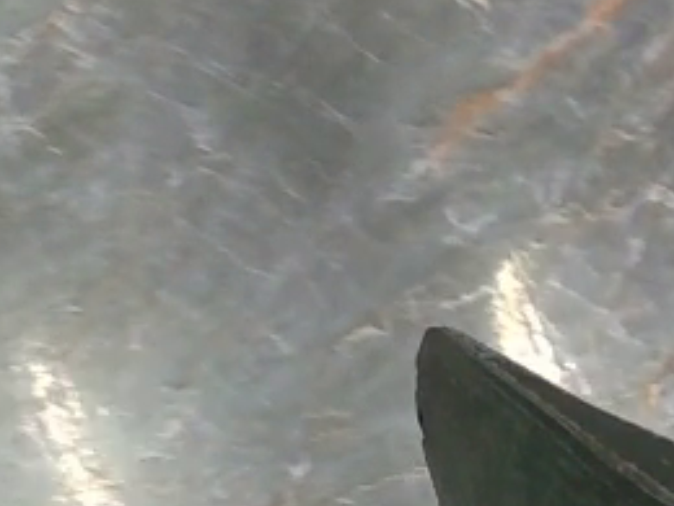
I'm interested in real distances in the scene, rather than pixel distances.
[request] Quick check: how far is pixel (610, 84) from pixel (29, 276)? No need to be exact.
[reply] About 171 millimeters.
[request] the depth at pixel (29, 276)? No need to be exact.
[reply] About 295 millimeters from the camera.
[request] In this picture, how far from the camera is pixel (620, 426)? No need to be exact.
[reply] Approximately 112 millimeters.
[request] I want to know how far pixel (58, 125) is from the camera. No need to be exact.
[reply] It's 293 millimeters away.
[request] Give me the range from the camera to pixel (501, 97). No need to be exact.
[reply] Approximately 287 millimeters.
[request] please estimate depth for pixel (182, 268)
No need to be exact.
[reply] The camera is 293 millimeters from pixel (182, 268).
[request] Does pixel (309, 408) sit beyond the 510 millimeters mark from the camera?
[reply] no
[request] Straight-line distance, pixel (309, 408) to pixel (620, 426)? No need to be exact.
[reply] I'd say 187 millimeters.
